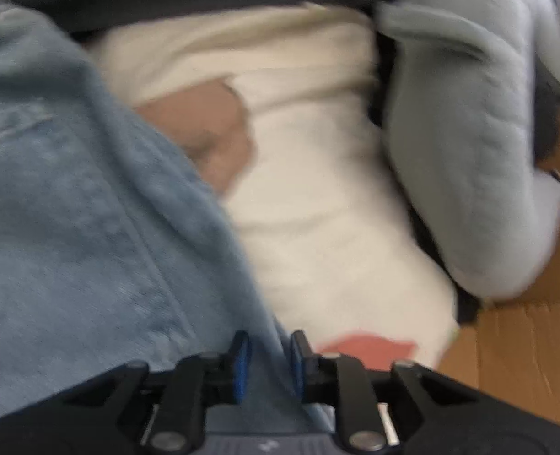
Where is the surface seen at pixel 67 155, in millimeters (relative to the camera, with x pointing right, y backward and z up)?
(-108, -147, 39)

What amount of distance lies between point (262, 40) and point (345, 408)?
9.00 inches

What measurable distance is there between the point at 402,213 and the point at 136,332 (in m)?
0.21

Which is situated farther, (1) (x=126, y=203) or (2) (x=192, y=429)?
(1) (x=126, y=203)

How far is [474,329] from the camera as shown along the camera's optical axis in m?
0.42

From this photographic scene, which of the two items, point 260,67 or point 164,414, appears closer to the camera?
point 164,414

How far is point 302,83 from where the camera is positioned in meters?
0.22

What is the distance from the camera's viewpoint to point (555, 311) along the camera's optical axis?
0.32 meters

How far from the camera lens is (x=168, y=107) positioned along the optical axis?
0.19m

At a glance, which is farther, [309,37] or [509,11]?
[309,37]

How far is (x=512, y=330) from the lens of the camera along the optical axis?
0.37 meters

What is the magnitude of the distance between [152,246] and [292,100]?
0.14 metres

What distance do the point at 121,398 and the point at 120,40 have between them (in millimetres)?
210

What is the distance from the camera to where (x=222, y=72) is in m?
0.20

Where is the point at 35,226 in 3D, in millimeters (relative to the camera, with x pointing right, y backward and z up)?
(-126, -142, 3)

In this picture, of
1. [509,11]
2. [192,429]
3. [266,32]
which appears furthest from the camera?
[266,32]

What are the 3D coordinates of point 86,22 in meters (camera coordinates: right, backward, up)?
(-0.128, -0.172, 0.143)

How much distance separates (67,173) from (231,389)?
133 millimetres

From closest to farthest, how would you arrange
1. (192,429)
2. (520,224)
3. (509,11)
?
(192,429) → (509,11) → (520,224)

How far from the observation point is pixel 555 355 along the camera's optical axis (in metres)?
0.31

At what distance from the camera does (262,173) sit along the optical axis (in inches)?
8.28

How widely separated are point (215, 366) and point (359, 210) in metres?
0.17

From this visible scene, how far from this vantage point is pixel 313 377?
0.10m
